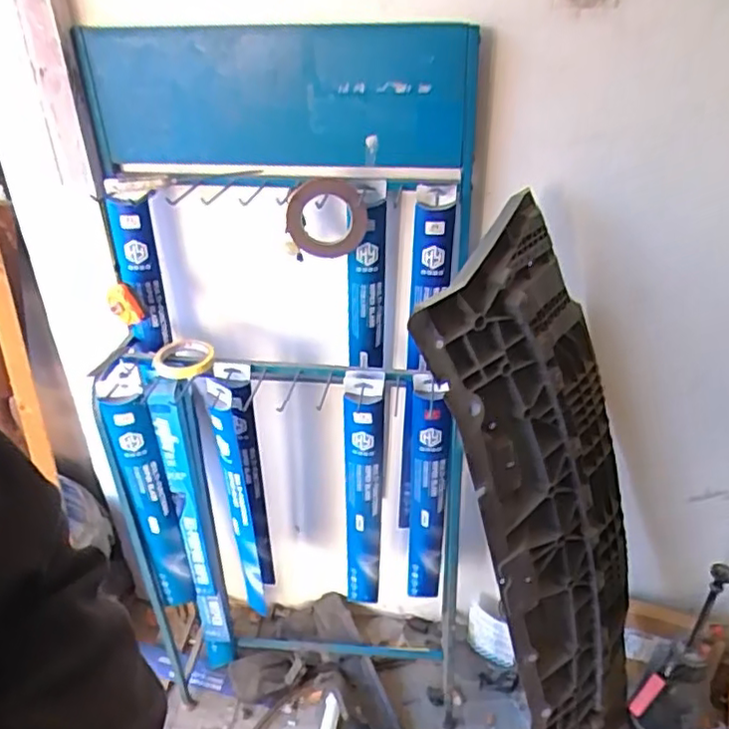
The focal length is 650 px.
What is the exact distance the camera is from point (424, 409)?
105.6 cm

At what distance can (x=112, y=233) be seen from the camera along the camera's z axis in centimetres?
103.3

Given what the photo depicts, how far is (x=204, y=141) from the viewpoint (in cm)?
107.6

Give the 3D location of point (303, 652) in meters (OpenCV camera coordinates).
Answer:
(-0.139, 0.654, 1.480)

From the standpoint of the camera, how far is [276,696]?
1.43 metres

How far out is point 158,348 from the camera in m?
1.13

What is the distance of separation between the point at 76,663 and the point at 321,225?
30.27 inches

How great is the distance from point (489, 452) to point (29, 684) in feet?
2.66

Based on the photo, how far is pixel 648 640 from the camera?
142.4 cm

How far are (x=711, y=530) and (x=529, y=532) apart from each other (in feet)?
1.63

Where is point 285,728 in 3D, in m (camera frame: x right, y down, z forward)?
(-0.172, 0.790, 1.417)

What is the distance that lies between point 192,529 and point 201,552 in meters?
0.07

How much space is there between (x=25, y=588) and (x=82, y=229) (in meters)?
0.87

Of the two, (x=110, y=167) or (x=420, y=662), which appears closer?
(x=110, y=167)

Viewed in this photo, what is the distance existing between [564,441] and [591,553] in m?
0.26

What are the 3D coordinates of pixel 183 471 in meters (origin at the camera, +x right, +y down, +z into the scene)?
(-0.315, 0.186, 1.136)

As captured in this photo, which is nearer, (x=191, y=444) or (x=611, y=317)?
(x=191, y=444)

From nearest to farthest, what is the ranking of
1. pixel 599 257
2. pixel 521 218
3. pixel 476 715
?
pixel 521 218
pixel 599 257
pixel 476 715

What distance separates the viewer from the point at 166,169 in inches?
39.57

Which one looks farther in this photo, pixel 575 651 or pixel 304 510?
pixel 304 510

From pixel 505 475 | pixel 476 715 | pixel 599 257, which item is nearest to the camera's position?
pixel 505 475

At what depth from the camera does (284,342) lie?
3.993 feet

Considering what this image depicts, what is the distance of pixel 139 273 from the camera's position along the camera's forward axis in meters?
1.06
